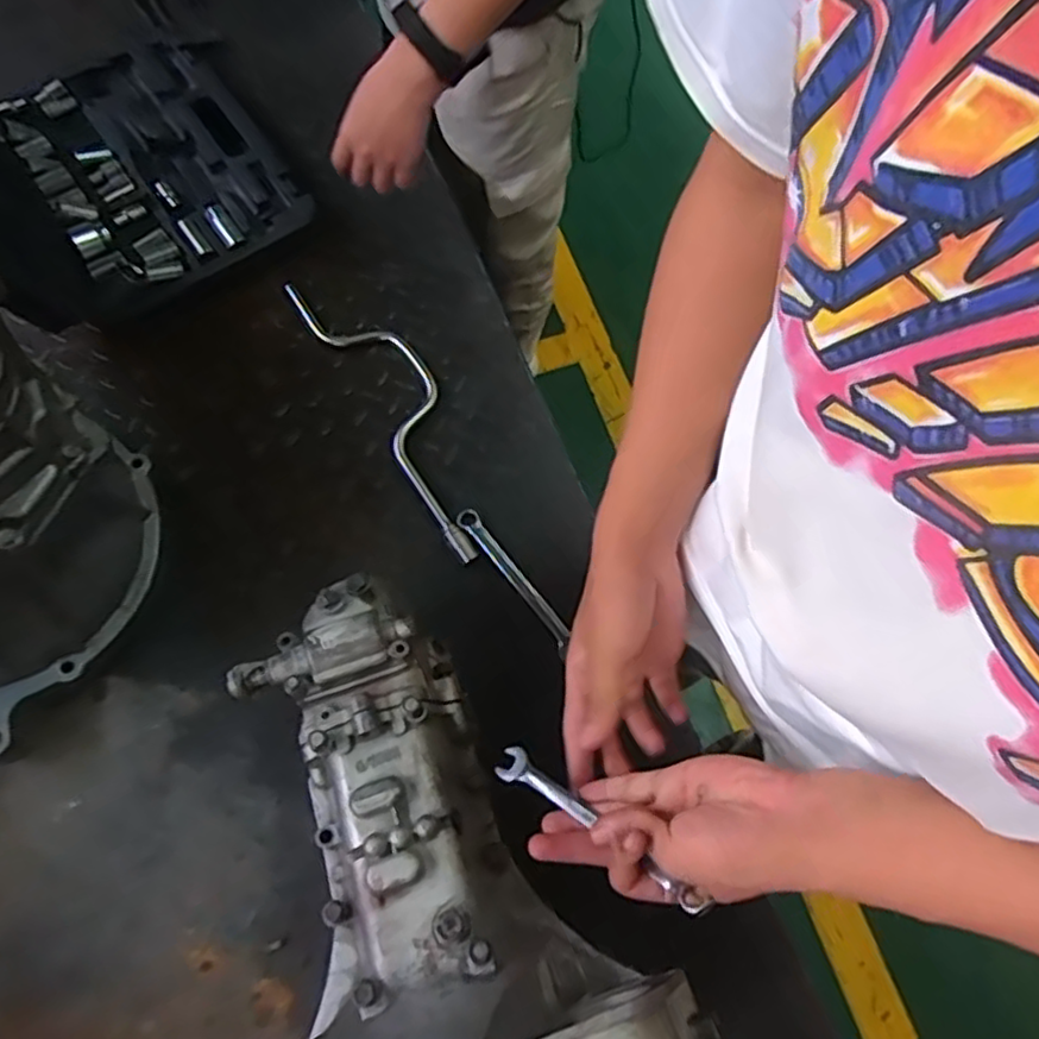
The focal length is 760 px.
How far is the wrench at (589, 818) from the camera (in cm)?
49.8
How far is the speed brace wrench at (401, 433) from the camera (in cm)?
83.2
